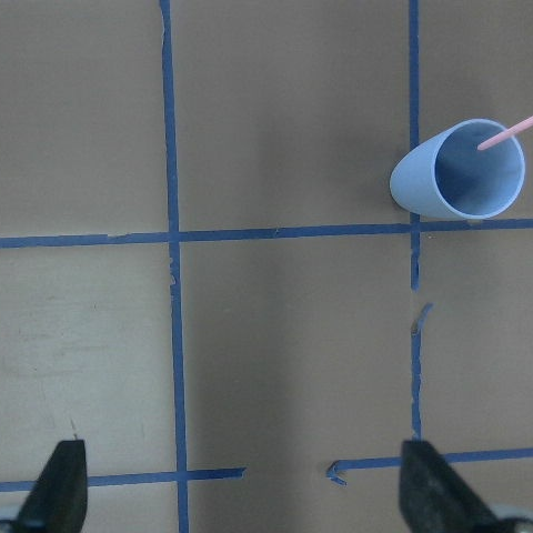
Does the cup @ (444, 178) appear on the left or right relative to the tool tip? Right, judging by the image.
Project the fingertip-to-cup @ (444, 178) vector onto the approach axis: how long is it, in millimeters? Roughly 360mm.
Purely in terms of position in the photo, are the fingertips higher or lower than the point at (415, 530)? In the photo, the fingertips appear higher than the point at (415, 530).
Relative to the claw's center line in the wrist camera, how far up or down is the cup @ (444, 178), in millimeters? Offset is 106mm up.
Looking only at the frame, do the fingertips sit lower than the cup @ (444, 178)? Yes.
